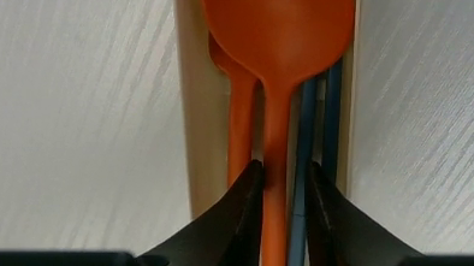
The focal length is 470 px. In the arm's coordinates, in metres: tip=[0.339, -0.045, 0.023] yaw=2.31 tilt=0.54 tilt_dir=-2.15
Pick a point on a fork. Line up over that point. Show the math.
Fork: pixel (240, 118)
Spot straight below the gripper: (281, 178)
Offset right in the picture ~ -0.012 m
Offset up in the picture ~ 0.019 m
Picture right, in the arm's axes = (cos(yaw), sin(yaw)) = (cos(2.31), sin(2.31)) = (-0.674, 0.739)
Picture up, in the arm's axes = (-sin(yaw), cos(yaw)) = (-0.739, -0.674)
Move = offset right * picture right + offset up * picture up = -0.012 * (-0.674, 0.739) + 0.019 * (-0.739, -0.674) = (-0.006, -0.022) m
Goal = tip + move = (0.339, -0.045) + (-0.006, -0.022) = (0.333, -0.067) m
Length of the move = sqrt((-0.006)**2 + (-0.022)**2) = 0.023 m
Lined up before moving (within 0.02 m)? 0.023 >= 0.02, so no
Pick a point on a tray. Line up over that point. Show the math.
Tray: pixel (185, 70)
Spot straight below the gripper: (281, 178)
Offset right in the picture ~ -0.029 m
Offset up in the picture ~ 0.033 m
Picture right, in the arm's axes = (cos(yaw), sin(yaw)) = (cos(2.31), sin(2.31)) = (-0.674, 0.739)
Picture up, in the arm's axes = (-sin(yaw), cos(yaw)) = (-0.739, -0.674)
Move = offset right * picture right + offset up * picture up = -0.029 * (-0.674, 0.739) + 0.033 * (-0.739, -0.674) = (-0.005, -0.044) m
Goal = tip + move = (0.339, -0.045) + (-0.005, -0.044) = (0.334, -0.089) m
Length of the move = sqrt((-0.005)**2 + (-0.044)**2) = 0.044 m
Lined up before moving (within 0.02 m)? 0.044 >= 0.02, so no
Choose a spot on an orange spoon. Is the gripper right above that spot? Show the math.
Orange spoon: pixel (279, 10)
Spot straight below the gripper: (281, 178)
Offset right in the picture ~ 0.001 m
Offset up in the picture ~ 0.053 m
Picture right, in the arm's axes = (cos(yaw), sin(yaw)) = (cos(2.31), sin(2.31)) = (-0.674, 0.739)
Picture up, in the arm's axes = (-sin(yaw), cos(yaw)) = (-0.739, -0.674)
Move = offset right * picture right + offset up * picture up = 0.001 * (-0.674, 0.739) + 0.053 * (-0.739, -0.674) = (-0.040, -0.035) m
Goal = tip + move = (0.339, -0.045) + (-0.040, -0.035) = (0.299, -0.080) m
Length of the move = sqrt((-0.040)**2 + (-0.035)**2) = 0.053 m
Lined up (within 0.02 m)? 0.053 >= 0.02, so no
